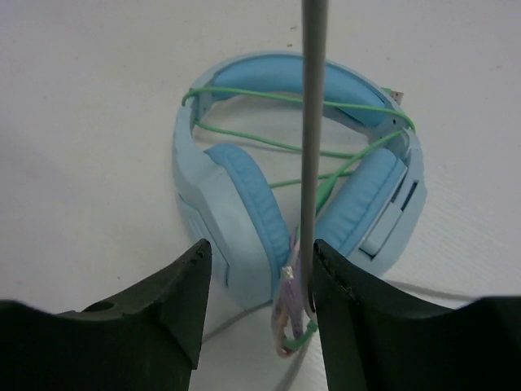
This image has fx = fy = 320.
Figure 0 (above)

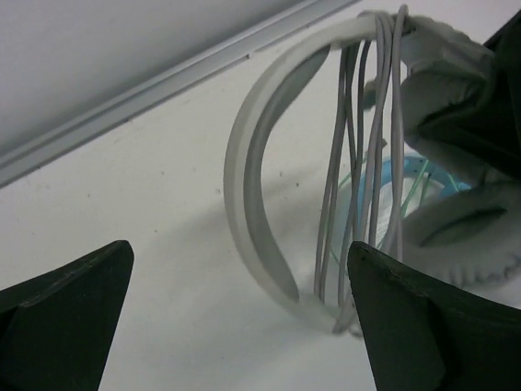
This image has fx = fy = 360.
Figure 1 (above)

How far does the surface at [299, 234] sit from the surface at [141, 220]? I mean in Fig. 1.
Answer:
My estimate is 211 mm.
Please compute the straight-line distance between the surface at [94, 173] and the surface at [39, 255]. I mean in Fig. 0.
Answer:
~86 mm
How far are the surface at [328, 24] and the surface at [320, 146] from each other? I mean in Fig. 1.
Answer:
Approximately 206 mm.
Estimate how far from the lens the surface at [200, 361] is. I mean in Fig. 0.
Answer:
I'd say 240 mm.
